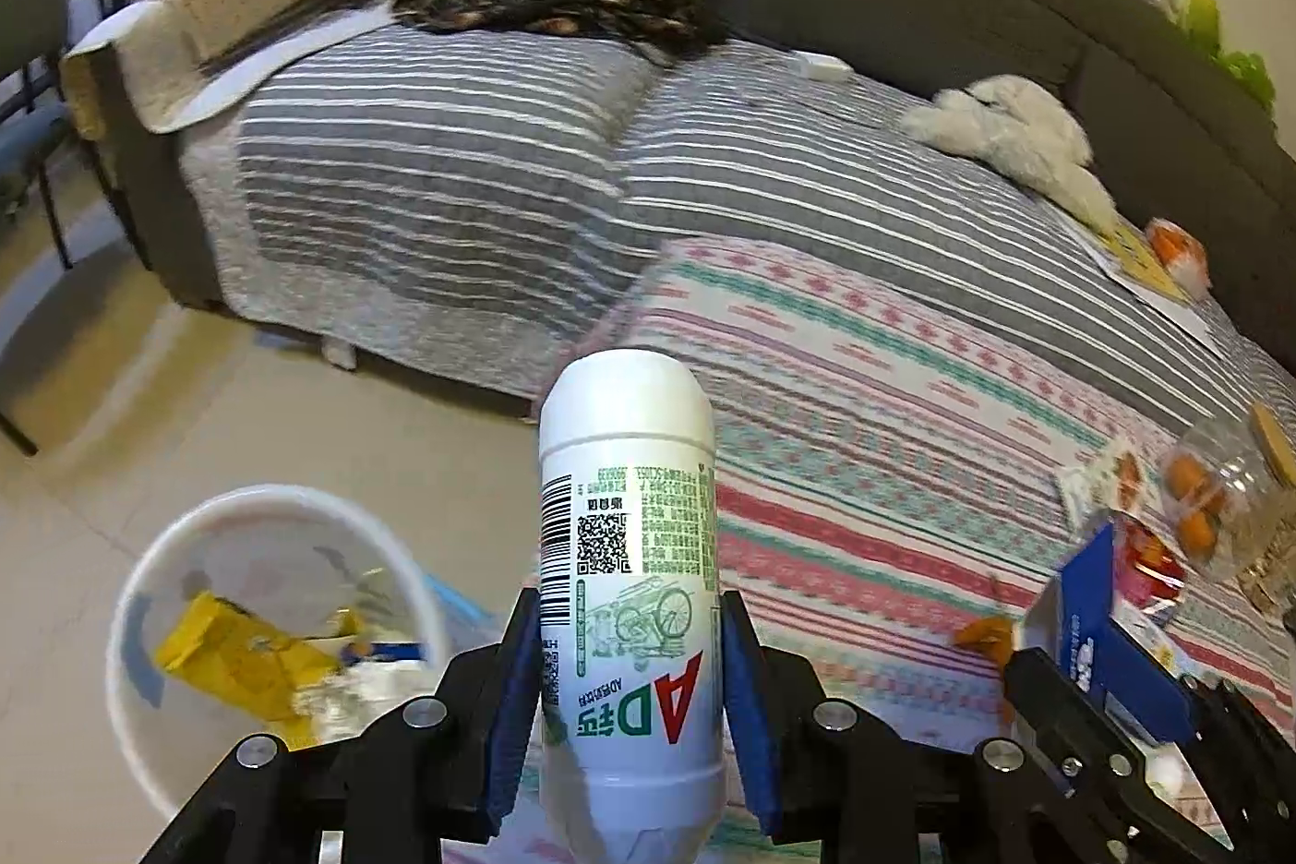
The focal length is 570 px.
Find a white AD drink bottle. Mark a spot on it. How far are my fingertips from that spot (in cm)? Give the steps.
Where the fingertips would meet: pixel (633, 618), depth ≈ 13.1 cm
White AD drink bottle: pixel (626, 569), depth ≈ 9.8 cm
Ahead = object depth - fingertip depth = 9.8 - 13.1 = -3.3 cm
Right of the fingertips ≈ -0.1 cm
Down from the fingertips ≈ -1.7 cm
Straight-line distance = √(ahead² + right² + down²) = √((-3.3)² + (-0.1)² + (-1.7)²) = 3.7 cm
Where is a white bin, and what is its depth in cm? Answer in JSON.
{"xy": [266, 652], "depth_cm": 28.4}
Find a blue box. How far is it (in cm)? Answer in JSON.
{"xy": [1097, 633], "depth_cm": 12.0}
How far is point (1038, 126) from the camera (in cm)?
42.8
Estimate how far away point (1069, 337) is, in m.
0.372
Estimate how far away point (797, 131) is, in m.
0.415
